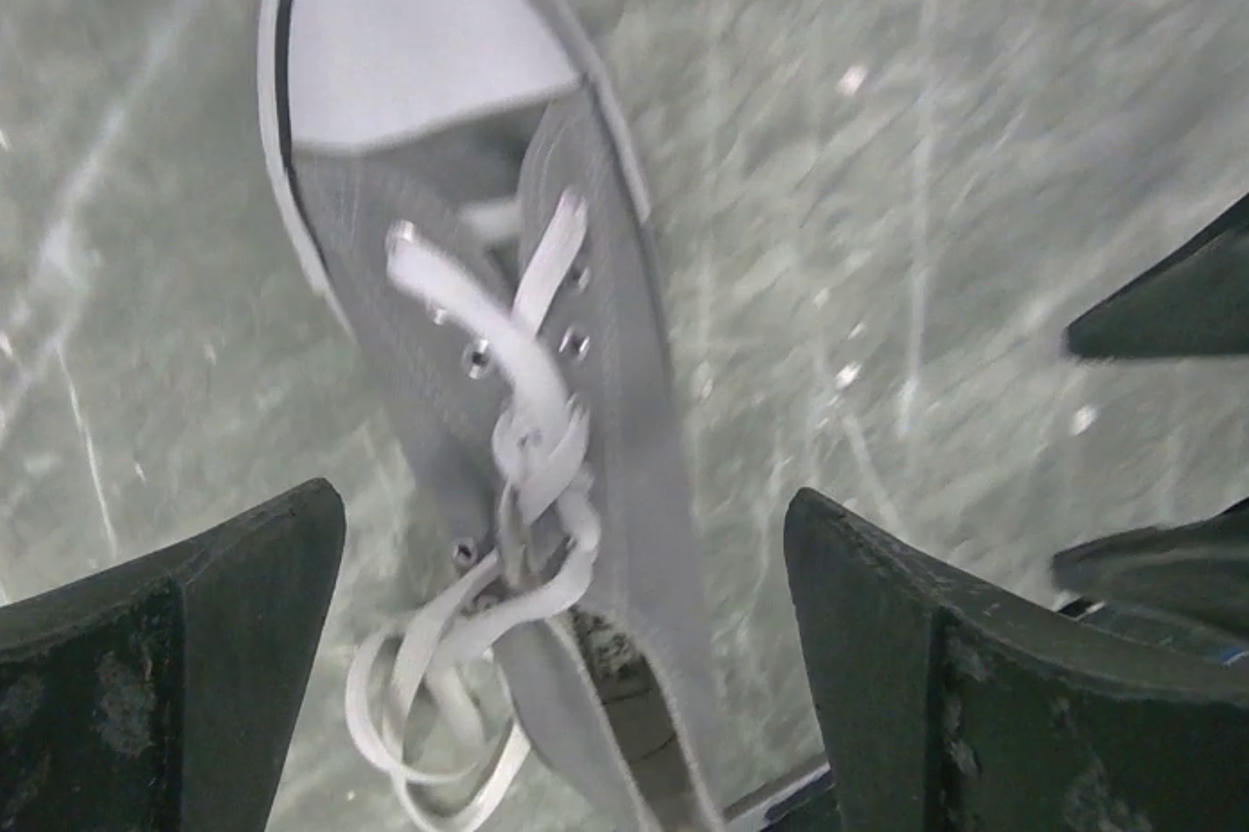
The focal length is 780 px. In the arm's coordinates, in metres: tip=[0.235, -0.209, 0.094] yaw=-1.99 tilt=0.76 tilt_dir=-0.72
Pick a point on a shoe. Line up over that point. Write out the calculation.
Shoe: pixel (444, 130)
Going straight down, the gripper lands at: (528, 457)
Gap right in the picture ≈ -0.016 m
Gap up in the picture ≈ 0.075 m
Picture right, in the arm's axes = (cos(yaw), sin(yaw)) = (cos(-1.99), sin(-1.99)) = (-0.407, -0.913)
Picture up, in the arm's axes = (-sin(yaw), cos(yaw)) = (0.913, -0.407)
Move = gap right × picture right + gap up × picture up = -0.016 × (-0.407, -0.913) + 0.075 × (0.913, -0.407) = (0.075, -0.016) m
Target = tip + move = (0.235, -0.209) + (0.075, -0.016) = (0.310, -0.225) m
Length of the move = √(0.075² + (-0.016)²) = 0.077 m
Already lined up (within 0.02 m)? 0.077 ≥ 0.02, so no
